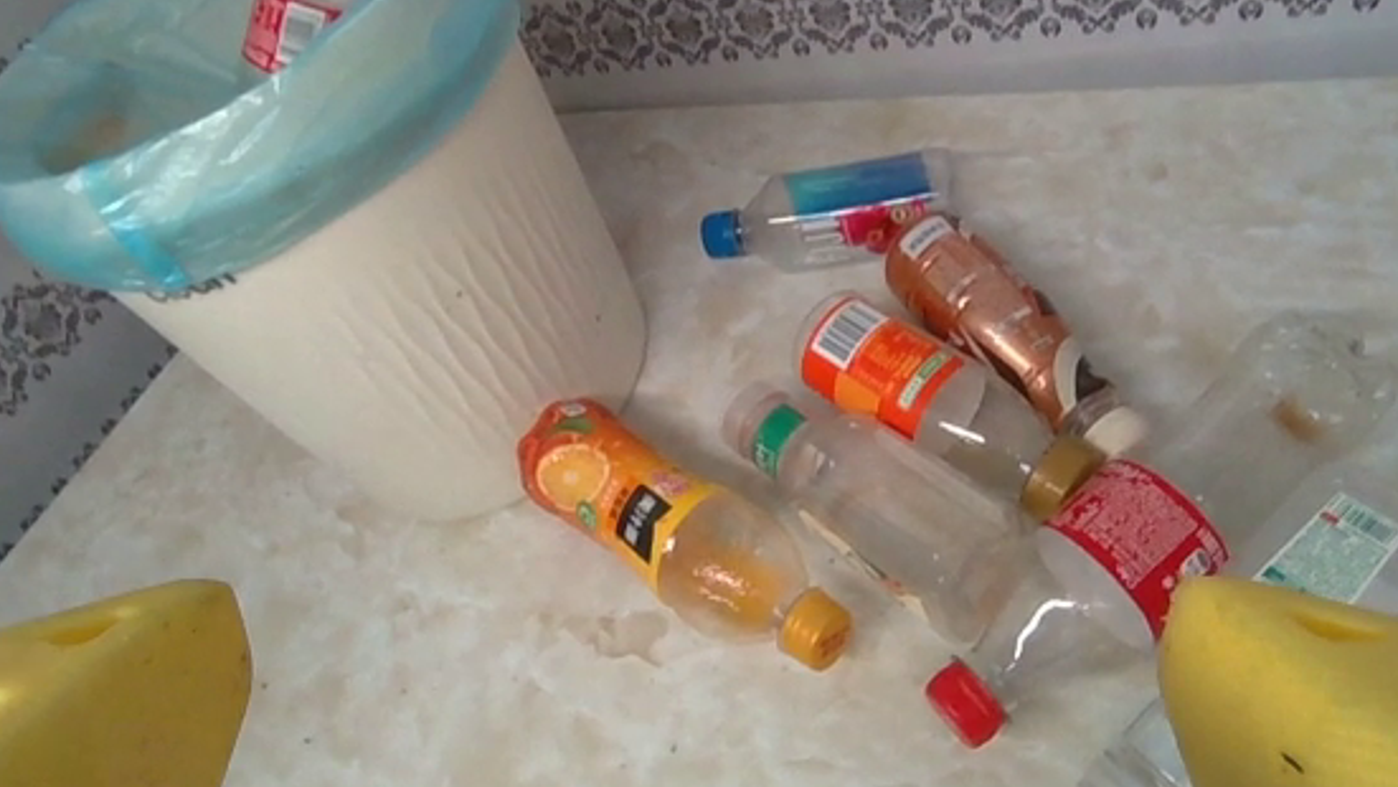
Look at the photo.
(1) In pixel coordinates with the origin at the top-left and y increasing downward, which has the smaller y value: the blue-capped bottle seen at (841,214) or the orange juice bottle seen at (716,557)?
Solution: The blue-capped bottle.
(2) Scanning the photo from top to bottom, which of the blue-capped bottle seen at (841,214) or the orange juice bottle seen at (716,557) would you reach last?
Solution: The orange juice bottle.
